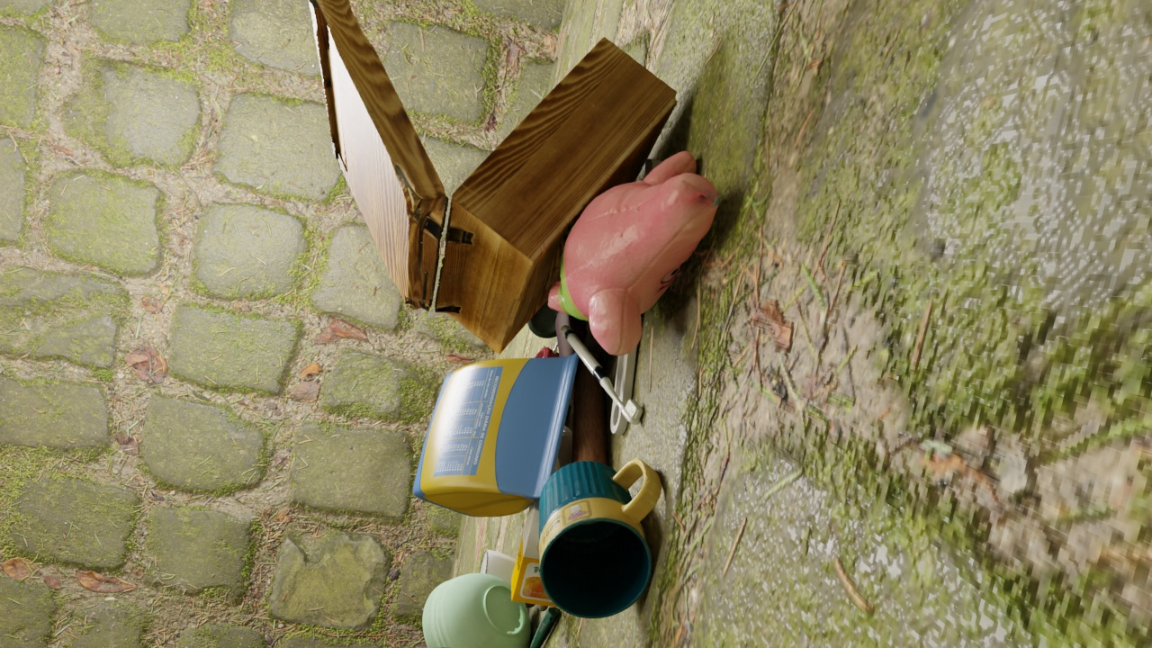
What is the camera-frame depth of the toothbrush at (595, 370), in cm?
79.8
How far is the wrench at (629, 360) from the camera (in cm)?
80.2
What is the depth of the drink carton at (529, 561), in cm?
88.6
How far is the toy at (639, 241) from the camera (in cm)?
67.1
